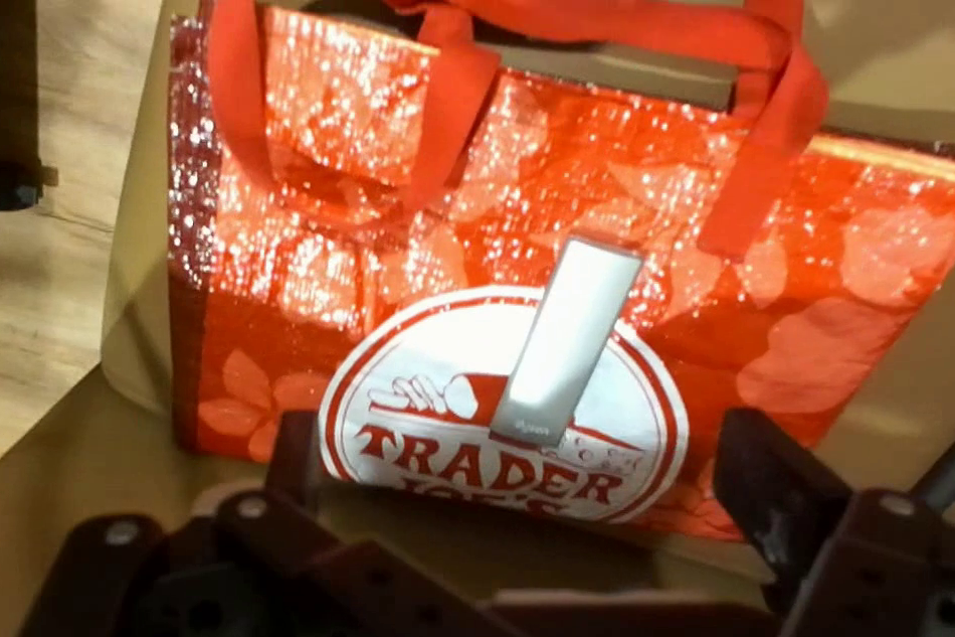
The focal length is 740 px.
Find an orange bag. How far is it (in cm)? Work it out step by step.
Pixel: (394, 169)
Edges: (170, 269), (949, 269)
Apparent size = 949 - 170 = 779 px
Actual size ~ 29.6 cm
Distance = focal length * actual size / apparent size = 740 * 29.6 / 779 = 28.1 cm
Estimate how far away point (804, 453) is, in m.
0.135
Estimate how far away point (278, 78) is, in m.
0.264
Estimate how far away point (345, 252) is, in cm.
29.1
